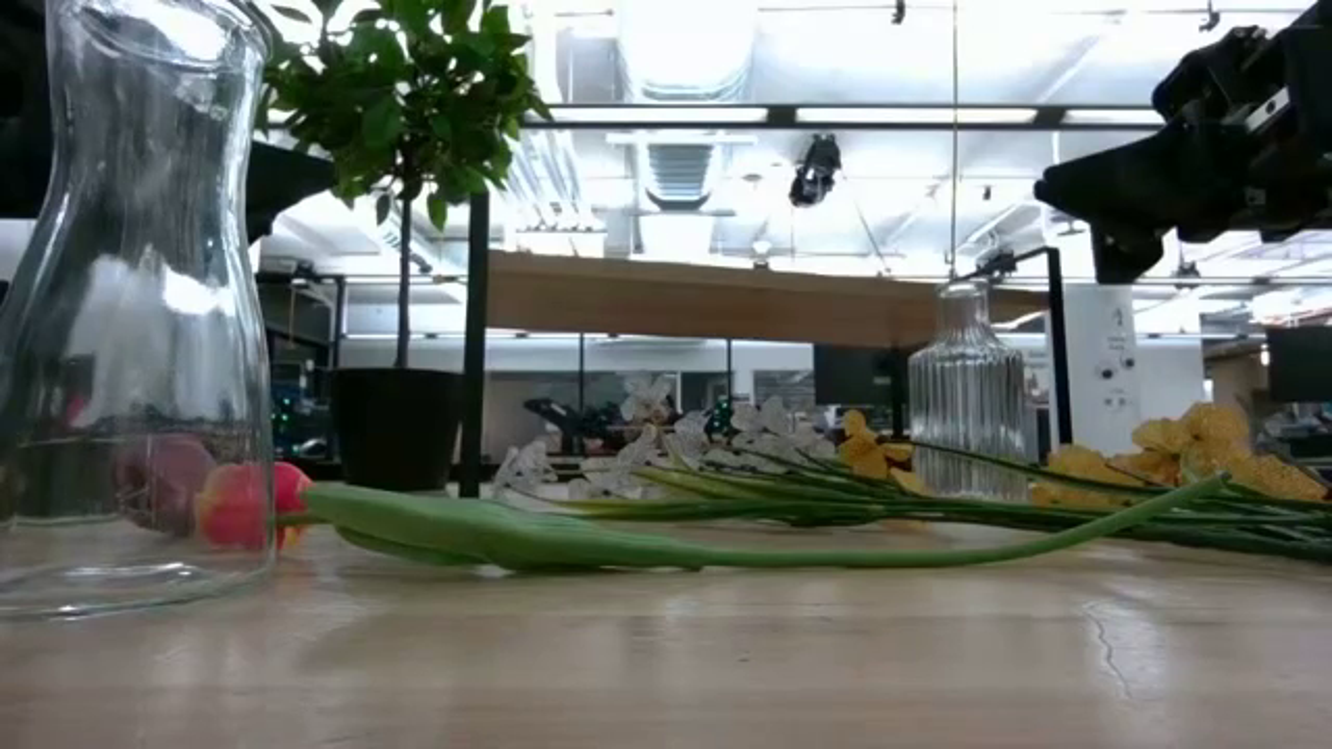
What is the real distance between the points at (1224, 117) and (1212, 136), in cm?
5.2
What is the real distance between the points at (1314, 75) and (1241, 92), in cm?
8.4
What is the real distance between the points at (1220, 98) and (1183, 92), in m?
0.026
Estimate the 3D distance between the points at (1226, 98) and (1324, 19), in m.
0.077
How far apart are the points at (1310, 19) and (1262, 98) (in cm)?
7.9
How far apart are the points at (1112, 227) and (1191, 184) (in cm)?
4.8
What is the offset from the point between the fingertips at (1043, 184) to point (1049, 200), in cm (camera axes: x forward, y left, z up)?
0.5, -0.7, -0.9
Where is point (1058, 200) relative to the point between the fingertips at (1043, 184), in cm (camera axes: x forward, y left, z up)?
0.2, -1.0, -0.9
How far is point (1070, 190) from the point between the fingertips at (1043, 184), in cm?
1.6
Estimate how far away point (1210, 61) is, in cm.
39.0
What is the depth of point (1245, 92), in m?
0.383
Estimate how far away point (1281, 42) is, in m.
0.320
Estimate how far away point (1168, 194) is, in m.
0.369
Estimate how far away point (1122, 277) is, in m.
0.460
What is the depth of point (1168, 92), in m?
0.425
